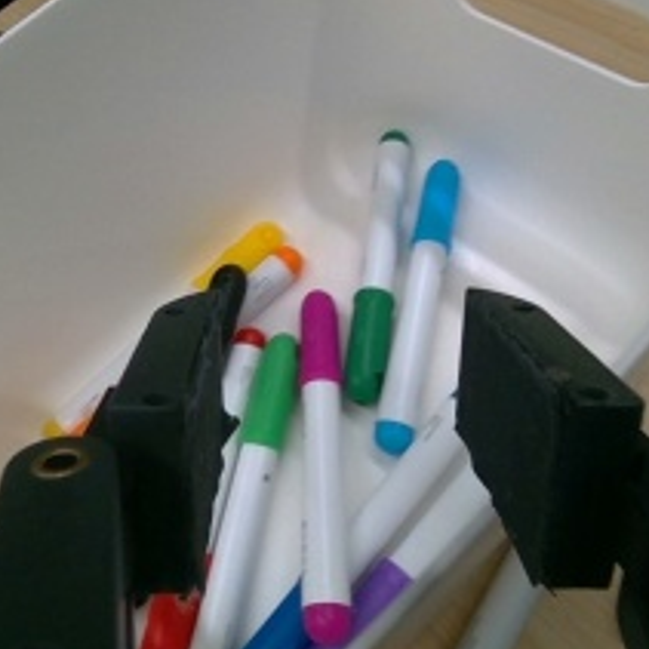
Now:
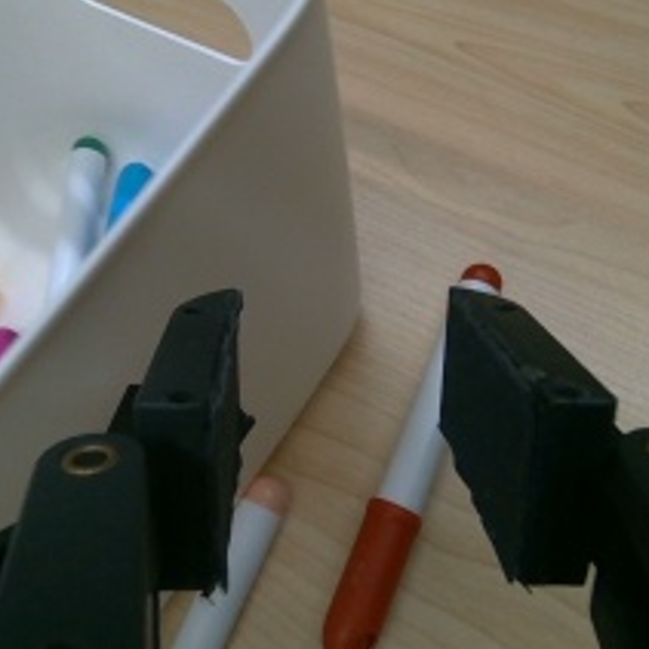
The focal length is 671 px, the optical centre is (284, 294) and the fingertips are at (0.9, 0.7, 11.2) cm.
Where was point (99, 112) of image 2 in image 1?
[414, 109]
